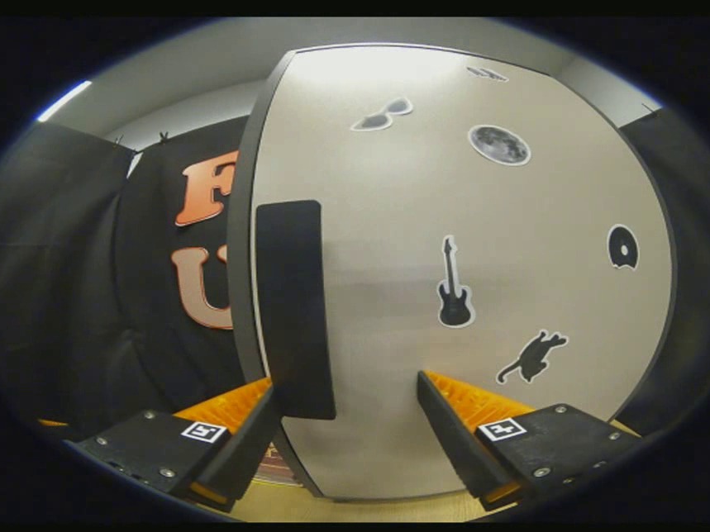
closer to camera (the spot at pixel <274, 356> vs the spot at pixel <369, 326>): The spot at pixel <274, 356>.
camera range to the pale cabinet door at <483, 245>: 0.14 metres.
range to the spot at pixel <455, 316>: 0.14 metres.
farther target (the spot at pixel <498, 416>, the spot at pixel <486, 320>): The spot at pixel <486, 320>.
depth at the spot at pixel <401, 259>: 0.14 metres.
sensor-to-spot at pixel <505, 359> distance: 0.13 metres.
